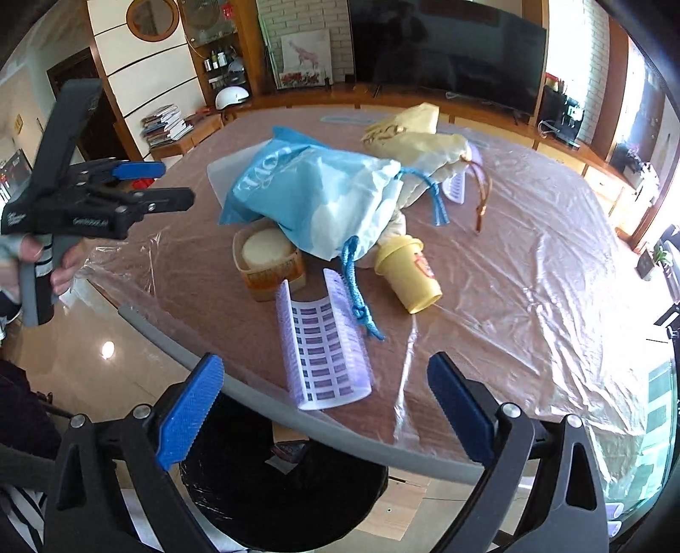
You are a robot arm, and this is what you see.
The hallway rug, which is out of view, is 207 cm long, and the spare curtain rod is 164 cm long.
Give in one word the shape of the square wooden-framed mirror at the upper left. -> Round
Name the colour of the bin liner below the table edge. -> Black.
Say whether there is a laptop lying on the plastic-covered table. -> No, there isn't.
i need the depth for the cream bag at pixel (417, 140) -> 194 mm
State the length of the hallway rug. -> The hallway rug is 207 cm long.
